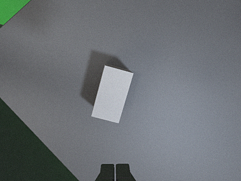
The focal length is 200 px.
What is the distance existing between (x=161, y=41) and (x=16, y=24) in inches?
10.78

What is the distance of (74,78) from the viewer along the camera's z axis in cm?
38.3

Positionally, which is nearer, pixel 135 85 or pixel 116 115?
pixel 116 115

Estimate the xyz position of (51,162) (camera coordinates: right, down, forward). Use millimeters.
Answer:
(-342, 356, 958)

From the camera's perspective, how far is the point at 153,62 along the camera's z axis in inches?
15.32

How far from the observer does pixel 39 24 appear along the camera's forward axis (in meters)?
0.36

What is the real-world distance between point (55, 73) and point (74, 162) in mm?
192

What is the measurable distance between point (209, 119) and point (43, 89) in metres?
0.35

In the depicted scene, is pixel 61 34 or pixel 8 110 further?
pixel 8 110

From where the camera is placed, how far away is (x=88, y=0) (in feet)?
1.17

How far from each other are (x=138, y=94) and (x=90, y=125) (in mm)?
119

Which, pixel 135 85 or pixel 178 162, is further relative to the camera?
pixel 178 162

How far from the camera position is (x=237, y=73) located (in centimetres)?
40.6

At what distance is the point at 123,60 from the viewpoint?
0.38 metres

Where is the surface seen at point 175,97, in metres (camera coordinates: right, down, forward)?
(0.111, 0.015, 0.406)

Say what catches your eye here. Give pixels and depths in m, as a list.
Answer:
- block (112, 93): 0.333 m

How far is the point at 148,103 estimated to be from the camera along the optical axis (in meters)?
0.41

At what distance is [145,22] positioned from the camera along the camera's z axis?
37.3cm
